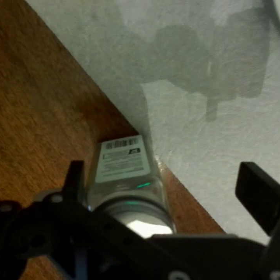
For this image, determine the depth of the bottle near (127,175).
166 mm

Estimate the distance that separates the bottle near (127,175) and the point at (106,121).
63 mm

How far does the camera sit from the point at (169,86)?
210 mm

distance from camera to the point at (174,139)?
223 mm

Tell me how far into the scene the point at (93,108) sits, measured from the camera.
212 mm

